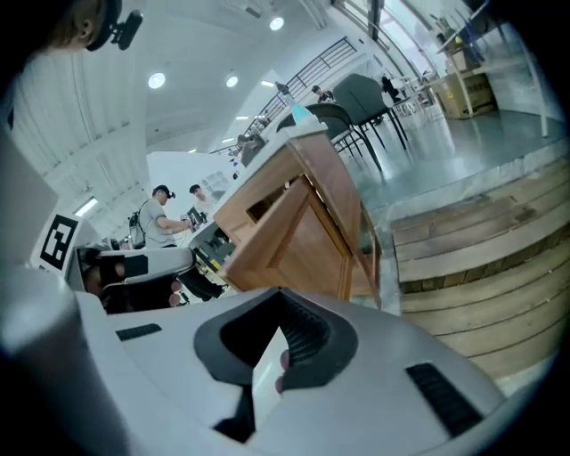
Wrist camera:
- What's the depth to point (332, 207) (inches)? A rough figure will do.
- Roughly 12 inches.
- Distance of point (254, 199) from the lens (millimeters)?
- Roughly 421 millimeters.
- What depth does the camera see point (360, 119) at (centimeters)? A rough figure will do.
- Roughly 99 centimeters.
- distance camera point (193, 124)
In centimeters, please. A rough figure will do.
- Roughly 502 centimeters.
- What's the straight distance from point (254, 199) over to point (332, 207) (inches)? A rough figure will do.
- Roughly 10 inches.
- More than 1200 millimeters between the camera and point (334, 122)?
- Nope.
